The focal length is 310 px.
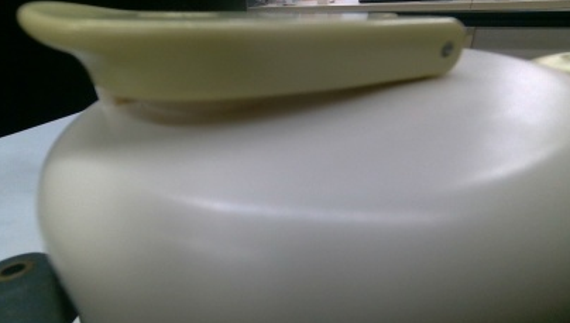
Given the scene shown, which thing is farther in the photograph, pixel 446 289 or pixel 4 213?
pixel 4 213

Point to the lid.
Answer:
(264,62)

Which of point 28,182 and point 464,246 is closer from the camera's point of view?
point 464,246

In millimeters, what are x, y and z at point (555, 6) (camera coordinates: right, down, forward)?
(899, -517, 1026)

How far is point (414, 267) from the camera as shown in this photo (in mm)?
42

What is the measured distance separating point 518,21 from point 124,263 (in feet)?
4.76

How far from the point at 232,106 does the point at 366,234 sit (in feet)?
0.14

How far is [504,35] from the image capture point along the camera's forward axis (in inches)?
45.08

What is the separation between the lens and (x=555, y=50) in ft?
3.58

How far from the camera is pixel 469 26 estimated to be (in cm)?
118.1

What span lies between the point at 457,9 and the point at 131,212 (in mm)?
1454

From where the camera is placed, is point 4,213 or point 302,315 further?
point 4,213

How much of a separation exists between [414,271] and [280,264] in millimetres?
18

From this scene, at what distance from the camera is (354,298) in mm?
42

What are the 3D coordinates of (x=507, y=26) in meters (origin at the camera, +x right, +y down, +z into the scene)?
(0.815, -0.497, 1.124)

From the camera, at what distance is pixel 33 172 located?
34.0 cm

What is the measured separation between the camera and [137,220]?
1.89 inches

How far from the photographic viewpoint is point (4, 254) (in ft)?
0.76
